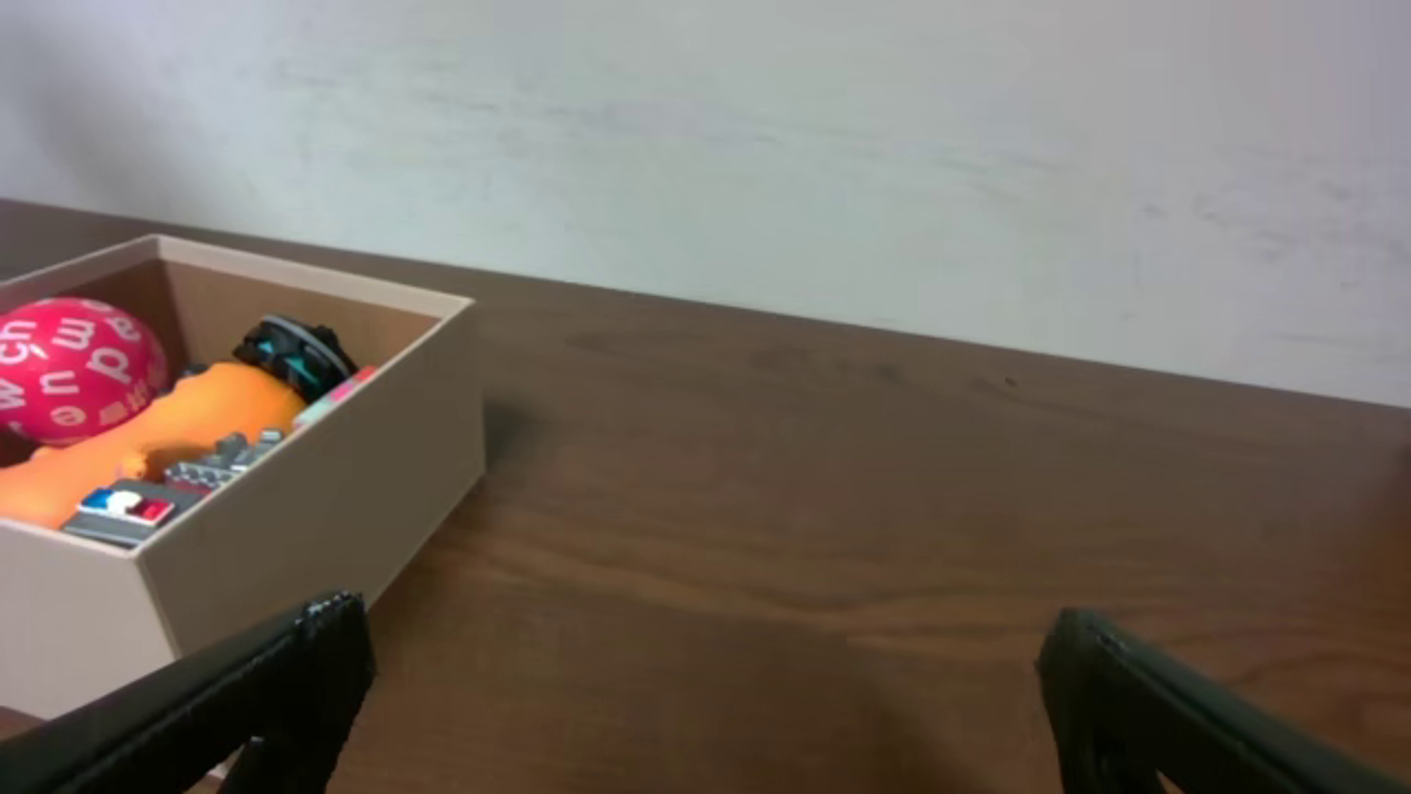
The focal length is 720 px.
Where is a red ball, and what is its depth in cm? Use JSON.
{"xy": [80, 351], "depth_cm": 28.5}
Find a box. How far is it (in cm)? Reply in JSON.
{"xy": [325, 517], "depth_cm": 25.9}
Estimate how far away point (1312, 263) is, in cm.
54.6
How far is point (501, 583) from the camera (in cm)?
32.6
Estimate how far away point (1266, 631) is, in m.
0.347
